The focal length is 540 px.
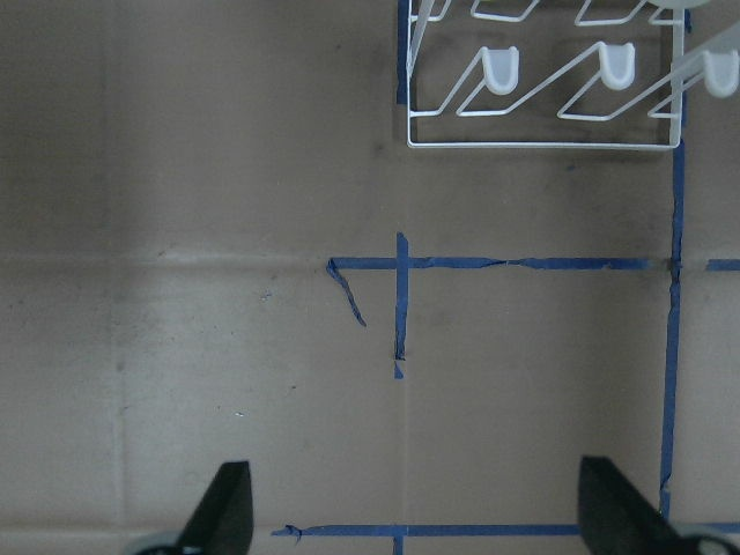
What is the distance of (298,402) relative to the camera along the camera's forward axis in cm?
47.1

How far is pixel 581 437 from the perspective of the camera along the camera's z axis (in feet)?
1.562

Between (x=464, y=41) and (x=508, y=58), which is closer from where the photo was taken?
(x=508, y=58)

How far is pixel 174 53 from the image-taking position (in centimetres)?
45.0

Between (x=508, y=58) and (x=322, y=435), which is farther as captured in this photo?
(x=322, y=435)

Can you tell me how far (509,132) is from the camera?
17.96 inches

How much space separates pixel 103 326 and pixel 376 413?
24.8 centimetres

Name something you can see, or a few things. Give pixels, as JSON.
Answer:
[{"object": "rack", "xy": [540, 87]}]

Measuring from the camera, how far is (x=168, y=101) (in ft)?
1.484

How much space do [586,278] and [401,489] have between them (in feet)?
0.810

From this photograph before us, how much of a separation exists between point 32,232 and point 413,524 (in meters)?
0.417

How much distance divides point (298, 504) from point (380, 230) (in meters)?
0.253

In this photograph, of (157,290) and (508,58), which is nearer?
(508,58)

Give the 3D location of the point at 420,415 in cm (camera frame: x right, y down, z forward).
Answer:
(4.2, 12.1, 47.3)

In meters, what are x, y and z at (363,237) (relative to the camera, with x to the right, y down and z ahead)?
(-0.008, -0.034, 0.462)

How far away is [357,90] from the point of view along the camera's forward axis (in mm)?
454

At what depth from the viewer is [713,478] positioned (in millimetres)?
480

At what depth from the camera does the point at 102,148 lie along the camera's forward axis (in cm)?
45.4
